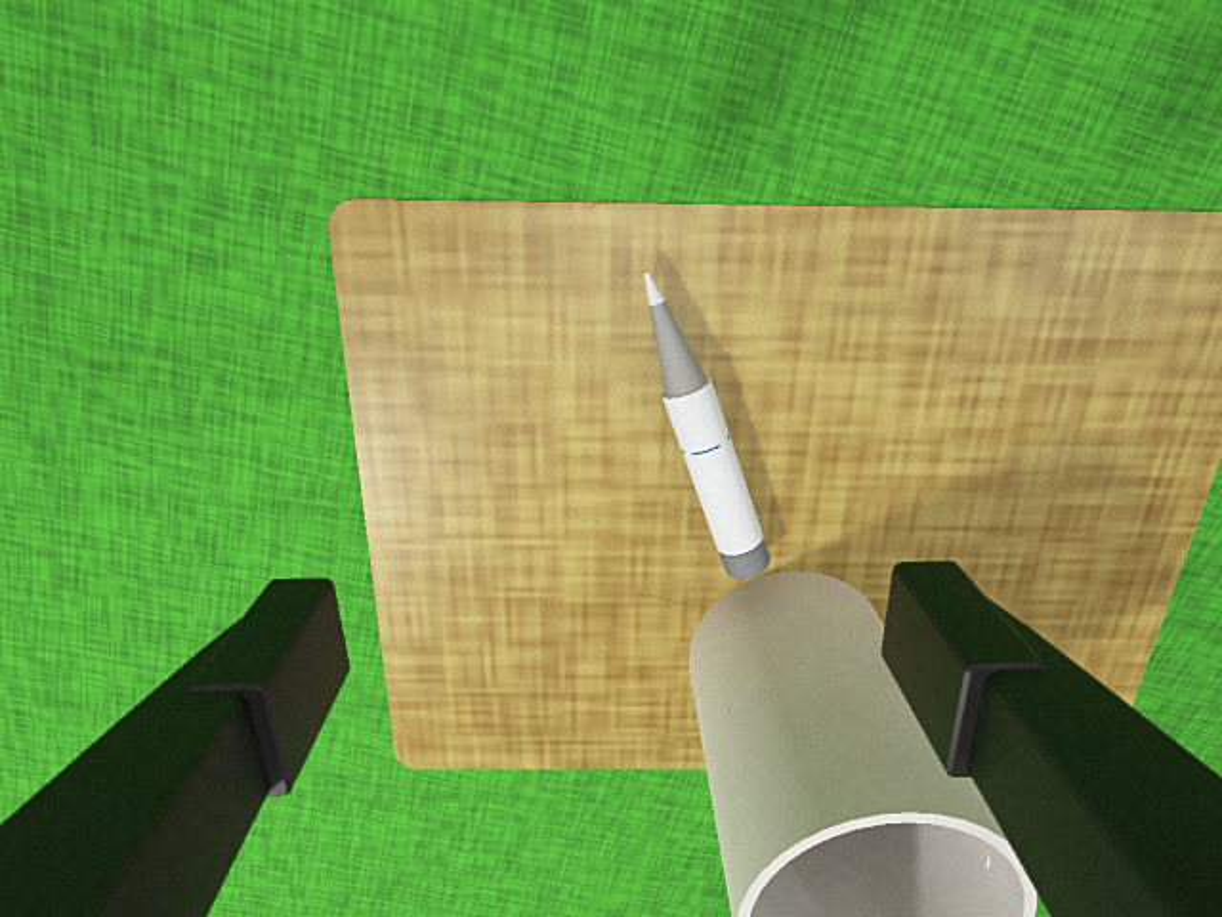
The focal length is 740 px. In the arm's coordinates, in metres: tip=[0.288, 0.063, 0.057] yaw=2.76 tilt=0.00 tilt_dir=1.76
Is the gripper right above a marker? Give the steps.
Marker: at (707, 446)
Going straight down, the gripper lands at: (607, 388)
Offset right in the picture ≈ 0.031 m
Offset up in the picture ≈ -0.015 m
Picture right, in the arm's axes = (cos(yaw), sin(yaw)) = (cos(2.76), sin(2.76)) = (-0.928, 0.372)
Picture up, in the arm's axes = (-sin(yaw), cos(yaw)) = (-0.372, -0.928)
Move = offset right · picture right + offset up · picture up = 0.031 · (-0.928, 0.372) + (-0.015) · (-0.372, -0.928) = (-0.023, 0.025) m
Target = tip + move = (0.288, 0.063) + (-0.023, 0.025) = (0.265, 0.088) m
Length of the move = √((-0.023)² + 0.025²) = 0.034 m
Lined up (within 0.02 m)? 0.034 ≥ 0.02, so no
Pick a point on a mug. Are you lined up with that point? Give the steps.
Mug: at (833, 768)
Going straight down, the gripper lands at: (607, 388)
Offset right in the picture ≈ 0.054 m
Offset up in the picture ≈ -0.073 m
Picture right, in the arm's axes = (cos(yaw), sin(yaw)) = (cos(2.76), sin(2.76)) = (-0.928, 0.372)
Picture up, in the arm's axes = (-sin(yaw), cos(yaw)) = (-0.372, -0.928)
Move = offset right · picture right + offset up · picture up = 0.054 · (-0.928, 0.372) + (-0.073) · (-0.372, -0.928) = (-0.023, 0.088) m
Target = tip + move = (0.288, 0.063) + (-0.023, 0.088) = (0.265, 0.151) m
Length of the move = √((-0.023)² + 0.088²) = 0.091 m
Lined up (within 0.02 m)? 0.091 ≥ 0.02, so no
